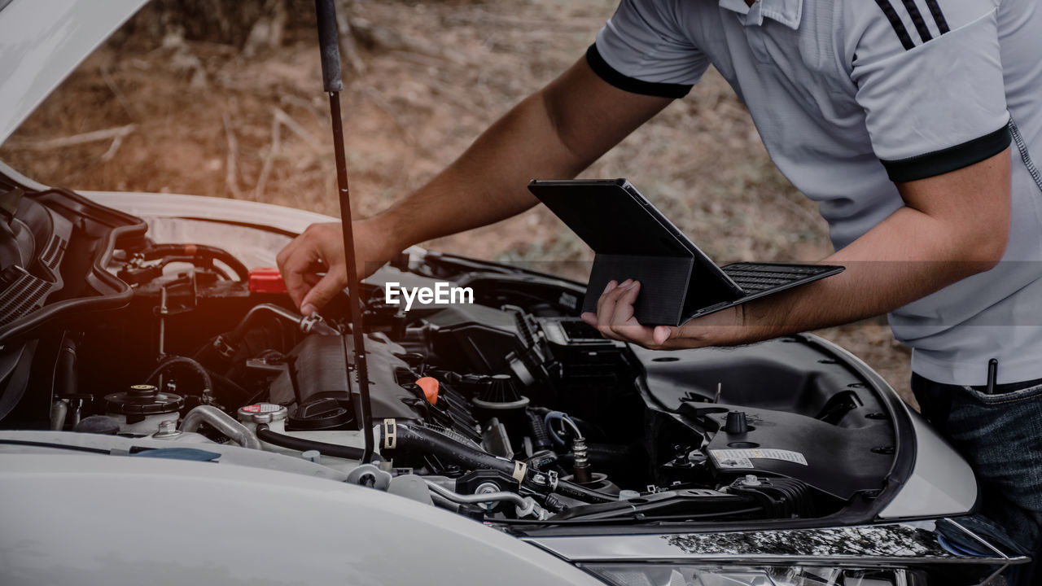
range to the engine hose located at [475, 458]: 4 feet
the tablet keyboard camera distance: 4 feet
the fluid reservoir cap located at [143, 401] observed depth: 4 feet
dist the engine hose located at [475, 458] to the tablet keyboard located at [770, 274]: 1 foot
